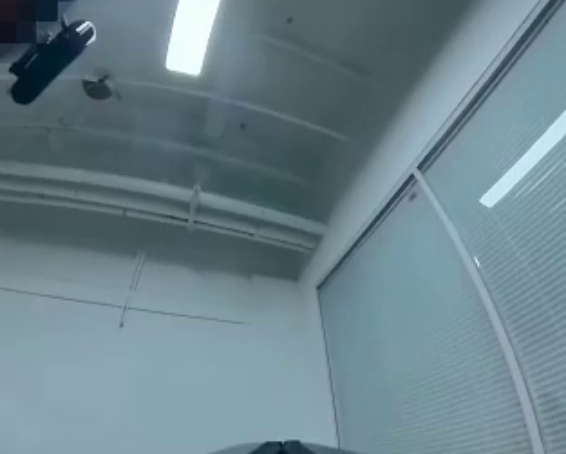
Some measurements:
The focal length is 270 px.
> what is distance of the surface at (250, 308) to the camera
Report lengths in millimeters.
approximately 2026 mm
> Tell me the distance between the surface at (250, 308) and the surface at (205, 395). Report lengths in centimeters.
approximately 76.5 cm
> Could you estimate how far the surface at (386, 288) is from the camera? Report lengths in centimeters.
approximately 135.3 cm
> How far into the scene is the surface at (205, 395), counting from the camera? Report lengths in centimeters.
approximately 140.7 cm
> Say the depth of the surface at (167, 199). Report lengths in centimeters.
approximately 192.1 cm
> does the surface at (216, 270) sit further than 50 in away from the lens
yes
